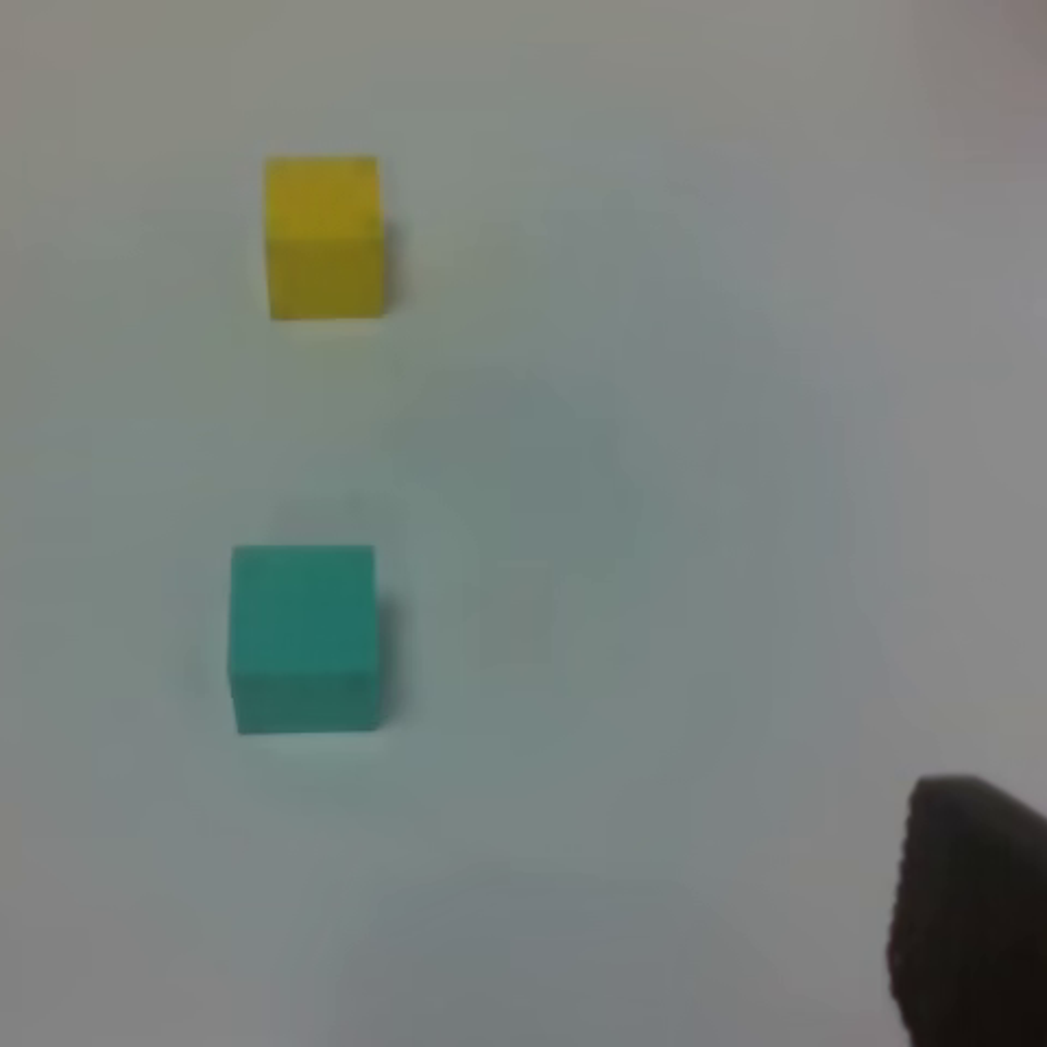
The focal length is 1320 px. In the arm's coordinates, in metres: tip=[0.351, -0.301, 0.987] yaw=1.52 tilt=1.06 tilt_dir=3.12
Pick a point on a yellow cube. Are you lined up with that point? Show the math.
Yellow cube: pixel (326, 236)
Where the gripper would land if it went straight down: below the image
Error right in the image ~ -0.016 m
Error up in the image ~ 0.300 m
Image right, in the arm's axes = (cos(yaw), sin(yaw)) = (cos(1.52), sin(1.52)) = (0.051, 0.999)
Image up, in the arm's axes = (-sin(yaw), cos(yaw)) = (-0.999, 0.051)
Move = error right * image right + error up * image up = -0.016 * (0.051, 0.999) + 0.300 * (-0.999, 0.051) = (-0.301, -0.001) m
Goal = tip + move = (0.351, -0.301) + (-0.301, -0.001) = (0.050, -0.302) m
Length of the move = sqrt((-0.301)**2 + (-0.001)**2) = 0.301 m
Lined up (within 0.02 m)? 0.301 >= 0.02, so no
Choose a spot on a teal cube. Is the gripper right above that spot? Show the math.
Teal cube: pixel (306, 638)
Where the gripper would land if it went straight down: below the image
Error right in the image ~ -0.020 m
Error up in the image ~ 0.146 m
Image right, in the arm's axes = (cos(yaw), sin(yaw)) = (cos(1.52), sin(1.52)) = (0.051, 0.999)
Image up, in the arm's axes = (-sin(yaw), cos(yaw)) = (-0.999, 0.051)
Move = error right * image right + error up * image up = -0.020 * (0.051, 0.999) + 0.146 * (-0.999, 0.051) = (-0.147, -0.013) m
Goal = tip + move = (0.351, -0.301) + (-0.147, -0.013) = (0.204, -0.314) m
Length of the move = sqrt((-0.147)**2 + (-0.013)**2) = 0.148 m
Lined up (within 0.02 m)? 0.148 >= 0.02, so no
